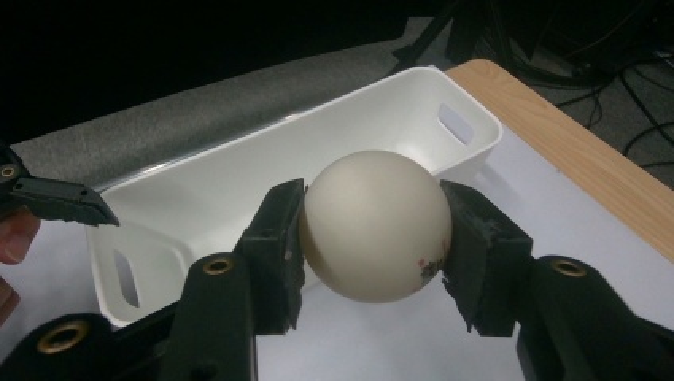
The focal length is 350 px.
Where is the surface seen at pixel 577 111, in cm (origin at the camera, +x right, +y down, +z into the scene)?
(92.9, -30.1, 132.1)

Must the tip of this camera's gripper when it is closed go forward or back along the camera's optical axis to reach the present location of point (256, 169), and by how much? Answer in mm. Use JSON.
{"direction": "forward", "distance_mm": 163}

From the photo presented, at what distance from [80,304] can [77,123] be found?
3.576 feet

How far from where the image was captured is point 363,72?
1.410 metres

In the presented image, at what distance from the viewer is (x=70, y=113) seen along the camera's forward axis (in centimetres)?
107.8

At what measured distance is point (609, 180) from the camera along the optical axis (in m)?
0.363

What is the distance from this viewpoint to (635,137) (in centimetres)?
123.2

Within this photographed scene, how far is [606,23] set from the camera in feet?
3.689

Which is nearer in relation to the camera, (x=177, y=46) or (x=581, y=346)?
(x=581, y=346)

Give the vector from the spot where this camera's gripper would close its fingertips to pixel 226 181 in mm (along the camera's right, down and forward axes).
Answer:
(-95, -13, 157)

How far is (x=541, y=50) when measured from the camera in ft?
4.877

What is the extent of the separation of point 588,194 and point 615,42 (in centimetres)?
125.9

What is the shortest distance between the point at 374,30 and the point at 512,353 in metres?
1.304

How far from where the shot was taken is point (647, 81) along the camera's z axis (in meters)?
1.407

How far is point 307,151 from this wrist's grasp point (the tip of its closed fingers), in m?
0.187

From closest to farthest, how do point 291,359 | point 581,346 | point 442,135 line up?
point 581,346 < point 291,359 < point 442,135

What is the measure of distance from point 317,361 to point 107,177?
1.206 meters

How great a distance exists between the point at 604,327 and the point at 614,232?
12.89 inches

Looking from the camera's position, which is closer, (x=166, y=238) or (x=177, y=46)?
(x=166, y=238)

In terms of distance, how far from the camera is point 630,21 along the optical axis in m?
1.109

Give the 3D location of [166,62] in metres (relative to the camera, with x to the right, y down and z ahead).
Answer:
(-0.540, -0.403, 1.088)

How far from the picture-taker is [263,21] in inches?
43.95

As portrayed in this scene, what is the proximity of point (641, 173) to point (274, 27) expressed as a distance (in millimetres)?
1086

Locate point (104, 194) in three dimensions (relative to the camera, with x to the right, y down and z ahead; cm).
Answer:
(-14.9, 0.3, 22.0)

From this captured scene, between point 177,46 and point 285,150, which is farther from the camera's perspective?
point 177,46

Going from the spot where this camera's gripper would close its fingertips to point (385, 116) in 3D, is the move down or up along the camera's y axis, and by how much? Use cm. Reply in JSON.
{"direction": "up", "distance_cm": 7.3}

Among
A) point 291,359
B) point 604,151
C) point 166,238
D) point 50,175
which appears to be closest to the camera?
point 291,359
